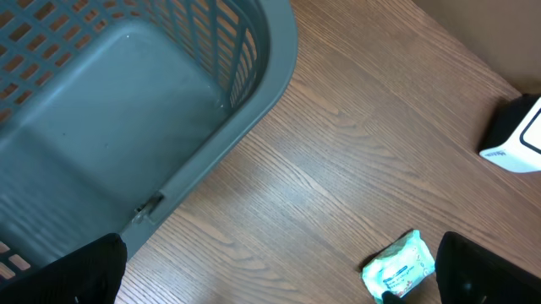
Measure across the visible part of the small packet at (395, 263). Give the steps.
True size ≈ 7.5 cm
Edge pixels: (385, 249), (413, 287)
Size in pixels = √((413 - 385)² + (287 - 249)²) = 47 px
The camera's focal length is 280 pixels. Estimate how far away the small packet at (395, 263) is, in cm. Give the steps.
Depth = focal length × true size / size in pixels = 280 × 7.5 / 47 = 44.7 cm
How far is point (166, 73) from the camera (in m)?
0.444
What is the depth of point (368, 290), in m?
0.468
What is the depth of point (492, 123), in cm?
50.9
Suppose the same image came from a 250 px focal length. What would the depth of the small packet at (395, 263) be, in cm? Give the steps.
Depth = focal length × true size / size in pixels = 250 × 7.5 / 47 = 39.9 cm
